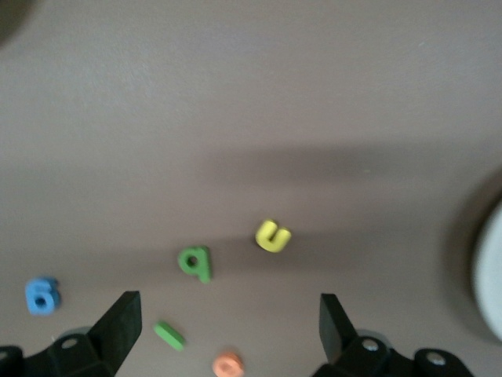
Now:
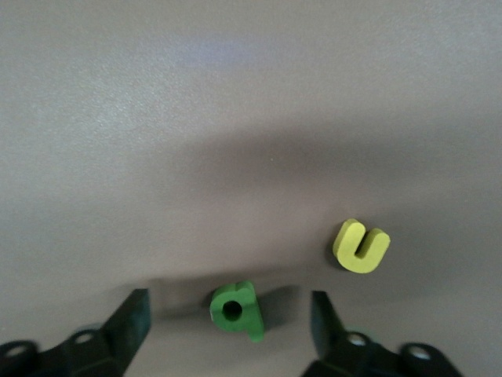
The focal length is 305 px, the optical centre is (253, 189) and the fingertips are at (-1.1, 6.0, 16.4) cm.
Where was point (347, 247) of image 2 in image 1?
[264, 235]
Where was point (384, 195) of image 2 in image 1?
[291, 208]
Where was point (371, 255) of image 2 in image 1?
[278, 242]
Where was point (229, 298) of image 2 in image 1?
[191, 254]
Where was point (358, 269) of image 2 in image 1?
[270, 249]
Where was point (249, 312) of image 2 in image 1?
[202, 264]
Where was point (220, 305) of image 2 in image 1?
[185, 257]
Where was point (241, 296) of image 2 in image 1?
[199, 254]
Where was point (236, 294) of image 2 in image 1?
[196, 252]
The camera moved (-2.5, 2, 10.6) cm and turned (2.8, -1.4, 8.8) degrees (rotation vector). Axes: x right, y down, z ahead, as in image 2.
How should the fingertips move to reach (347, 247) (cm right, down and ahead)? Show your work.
Match in image 1: (264, 235)
Lens distortion: small
Corrected for the turn = (264, 235) rotated by (-2.8, 1.4, -8.8) degrees = (280, 248)
Disparity in x = 280 - 347 = -67 px
Pixels from centre = 280 - 253 = 27 px
Depth = (focal length × move right - pixels from centre × move ahead) / disparity = (305 × (-2.5) - 27 × 10.6) / (-67) = (-762.5 - 286.2) / (-67) = -1048.7 / (-67) = 15.7 cm
Right of the camera = (x - centre x) × depth / focal length = (347 - 253) × 15.7 / 305 = 4.8 cm
Down from the camera = (y - centre y) × depth / focal length = (247 - 189) × 15.7 / 305 = 3.0 cm
Offset = (right, down, depth) - fingertips = (4.8, 3.0, 15.7) - (-1.1, 6.0, 16.4) = (5.9, -3.0, -0.7) cm
Between the fingers? no
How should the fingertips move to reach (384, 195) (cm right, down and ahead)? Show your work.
Match in image 1: (291, 208)
Lens distortion: small
Corrected for the turn = (291, 208) rotated by (-2.8, 1.4, -8.8) degrees = (302, 216)
Disparity in x = 302 - 384 = -82 px
Pixels from centre = 302 - 253 = 49 px
Depth = (focal length × move right - pixels from centre × move ahead) / disparity = (305 × (-2.5) - 49 × 10.6) / (-82) = (-762.5 - 519.4) / (-82) = -1281.9 / (-82) = 15.6 cm
Right of the camera = (x - centre x) × depth / focal length = (384 - 253) × 15.6 / 305 = 6.7 cm
Down from the camera = (y - centre y) × depth / focal length = (195 - 189) × 15.6 / 305 = 0.3 cm
Offset = (right, down, depth) - fingertips = (6.7, 0.3, 15.6) - (-1.1, 6.0, 16.4) = (7.8, -5.7, -0.8) cm
Between the fingers? no
